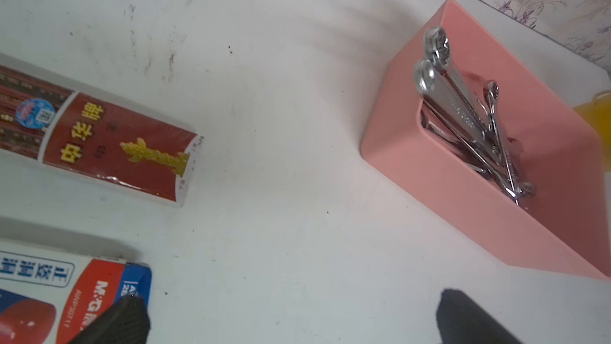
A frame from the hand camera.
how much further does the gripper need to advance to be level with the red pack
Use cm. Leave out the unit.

11.5

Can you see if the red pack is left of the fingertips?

yes

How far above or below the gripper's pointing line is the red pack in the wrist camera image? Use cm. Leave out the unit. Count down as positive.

-0.7

